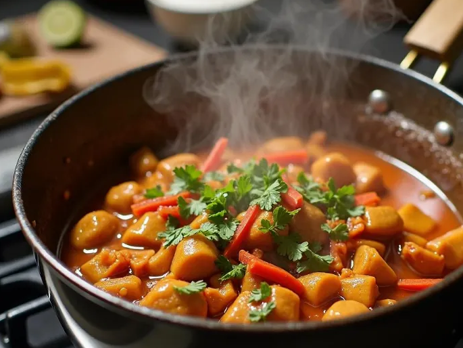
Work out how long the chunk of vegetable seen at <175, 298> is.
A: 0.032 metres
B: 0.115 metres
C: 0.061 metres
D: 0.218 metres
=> A
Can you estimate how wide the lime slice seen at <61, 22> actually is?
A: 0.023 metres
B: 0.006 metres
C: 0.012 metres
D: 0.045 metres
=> D
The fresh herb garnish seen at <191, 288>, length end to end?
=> 0.016 metres.
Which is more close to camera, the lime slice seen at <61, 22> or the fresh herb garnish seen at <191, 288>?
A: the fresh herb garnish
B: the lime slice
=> A
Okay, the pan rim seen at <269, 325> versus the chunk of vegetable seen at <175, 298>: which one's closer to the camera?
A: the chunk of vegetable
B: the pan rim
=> B
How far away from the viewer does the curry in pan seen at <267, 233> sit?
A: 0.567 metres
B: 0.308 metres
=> A
